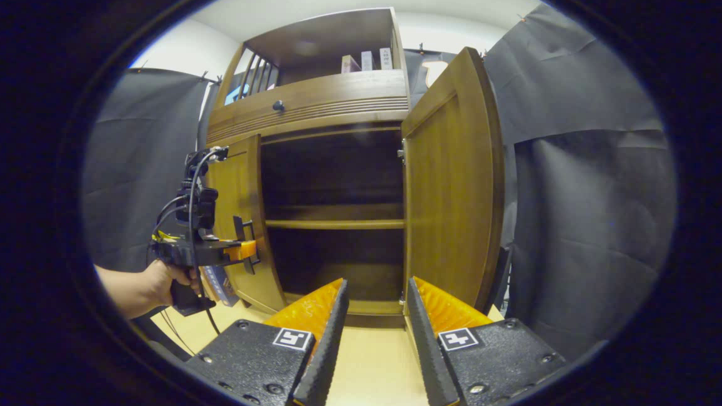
Of the two, the point at <405, 145> and the point at <335, 193>, the farther is the point at <335, 193>.
Straight-line distance, the point at <507, 195> to the point at <542, 217>: 35.2 centimeters.
From the viewpoint of this photo, the point at <507, 195> is 95.7 centimeters away.
